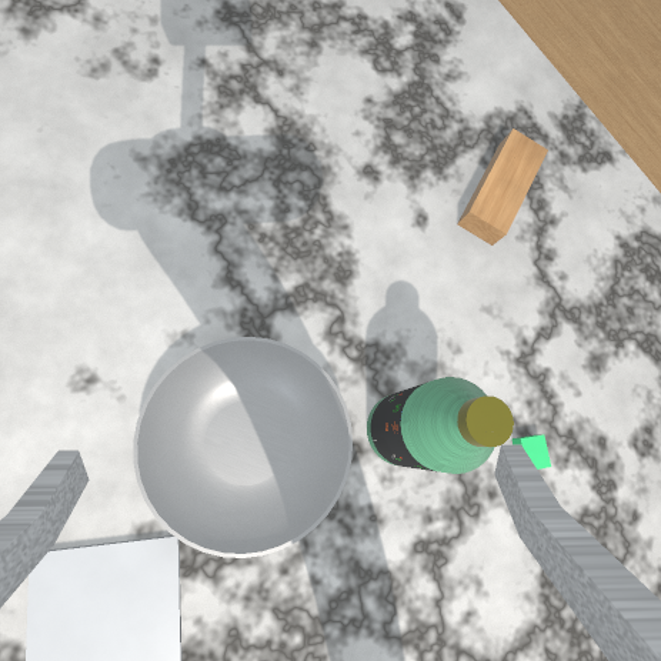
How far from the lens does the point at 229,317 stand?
0.452 metres

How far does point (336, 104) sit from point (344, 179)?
0.279 ft

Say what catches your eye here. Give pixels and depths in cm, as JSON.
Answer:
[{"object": "bowl", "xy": [243, 447], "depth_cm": 42.5}, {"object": "tile", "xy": [103, 623], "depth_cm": 37.6}, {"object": "block", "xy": [536, 450], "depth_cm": 45.6}, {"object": "bottle", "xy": [439, 426], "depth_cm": 31.6}]

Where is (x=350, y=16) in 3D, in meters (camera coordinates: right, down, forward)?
(0.022, -0.346, 0.548)

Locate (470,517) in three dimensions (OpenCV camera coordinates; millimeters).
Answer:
(128, 171, 449)

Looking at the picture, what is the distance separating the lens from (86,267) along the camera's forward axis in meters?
0.440

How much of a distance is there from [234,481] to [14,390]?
0.196 meters

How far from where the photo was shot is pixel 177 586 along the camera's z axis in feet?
1.279

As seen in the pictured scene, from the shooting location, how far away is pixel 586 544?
96 millimetres

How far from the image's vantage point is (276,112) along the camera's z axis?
1.662 feet

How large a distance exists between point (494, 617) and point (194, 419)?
316 mm

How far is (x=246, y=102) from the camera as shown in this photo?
50.3 centimetres

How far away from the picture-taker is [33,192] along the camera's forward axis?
1.468ft

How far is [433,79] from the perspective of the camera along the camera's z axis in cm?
54.9

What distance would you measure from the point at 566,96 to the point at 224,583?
624mm
